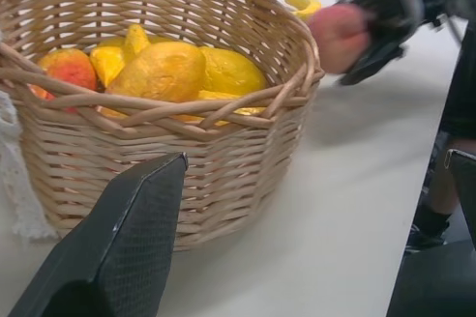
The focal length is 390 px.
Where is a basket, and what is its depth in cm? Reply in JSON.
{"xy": [69, 0], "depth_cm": 24.9}
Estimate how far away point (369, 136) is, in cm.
36.0
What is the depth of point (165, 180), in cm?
8.6
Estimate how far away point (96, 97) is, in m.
0.138
